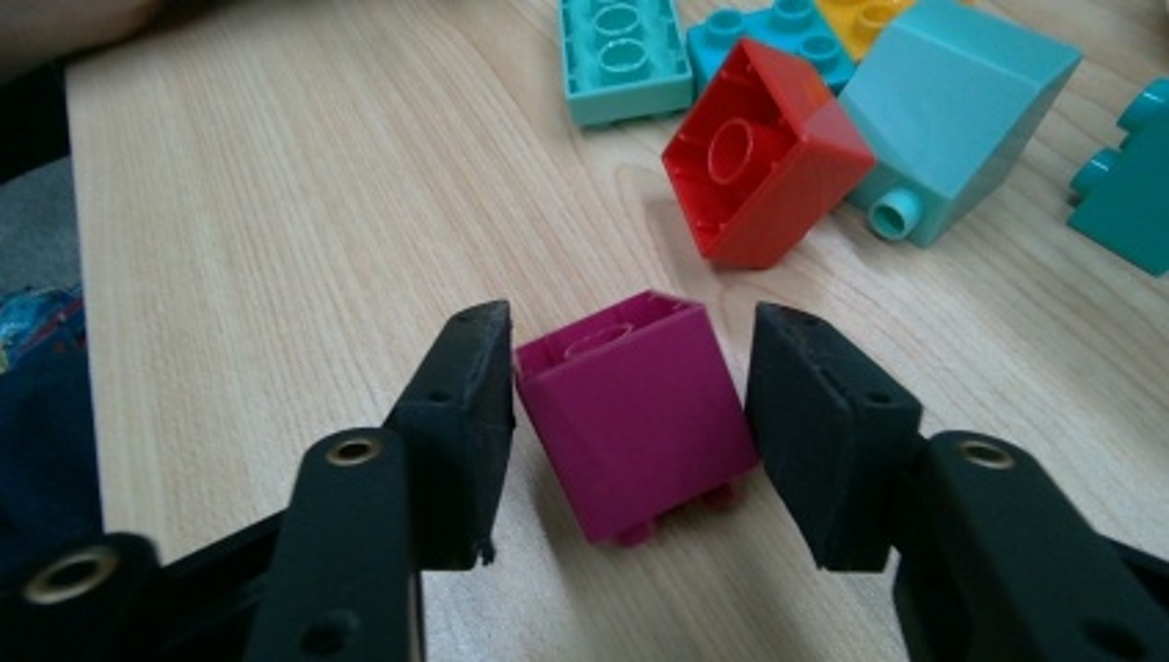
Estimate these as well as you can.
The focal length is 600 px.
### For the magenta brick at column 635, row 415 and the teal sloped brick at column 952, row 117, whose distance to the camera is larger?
The teal sloped brick

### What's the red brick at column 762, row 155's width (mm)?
Approx. 37 millimeters

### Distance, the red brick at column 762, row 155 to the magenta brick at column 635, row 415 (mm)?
Approx. 60 millimeters

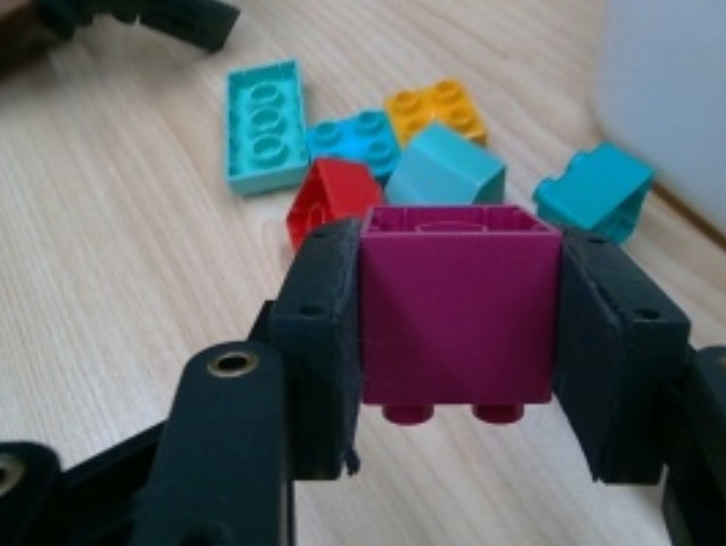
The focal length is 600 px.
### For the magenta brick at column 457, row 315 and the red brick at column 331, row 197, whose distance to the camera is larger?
The red brick

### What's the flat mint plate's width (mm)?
Approx. 34 millimeters

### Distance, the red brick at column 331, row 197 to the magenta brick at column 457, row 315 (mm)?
Approx. 94 millimeters

